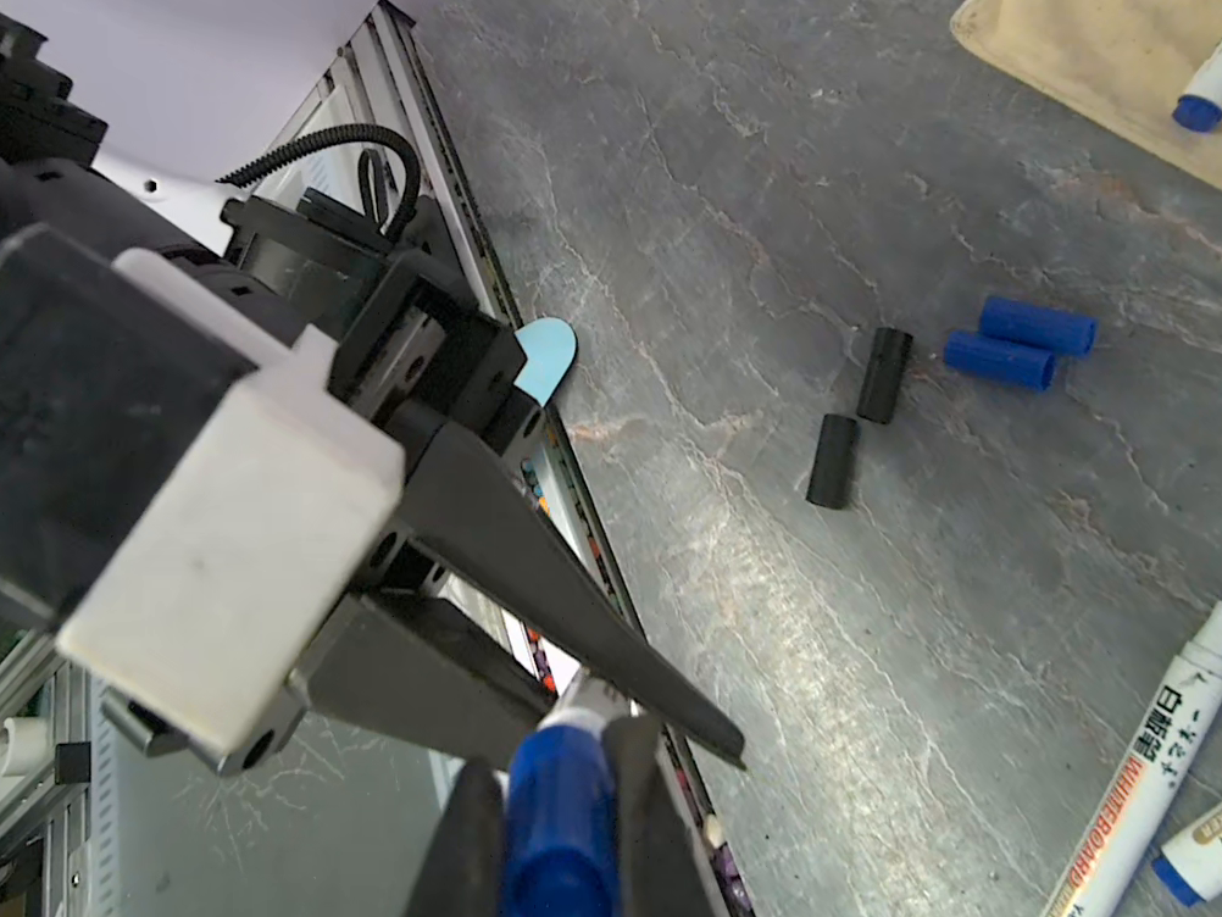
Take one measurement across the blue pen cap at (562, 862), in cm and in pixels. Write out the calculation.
Physical span ≈ 1.0 cm
Edge pixels: (505, 865), (616, 861)
Apparent span = √((616 - 505)² + (865 - 861)²) = 111 px
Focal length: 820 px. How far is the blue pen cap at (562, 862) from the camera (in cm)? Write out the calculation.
Distance from the camera = focal length × physical span / apparent span = 820 × 1.0 / 111 = 7.4 cm
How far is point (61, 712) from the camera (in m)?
0.720
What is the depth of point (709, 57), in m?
0.434
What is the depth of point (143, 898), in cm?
56.1
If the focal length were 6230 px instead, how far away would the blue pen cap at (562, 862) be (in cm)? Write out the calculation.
Distance from the camera = focal length × physical span / apparent span = 6230 × 1.0 / 111 = 56.1 cm
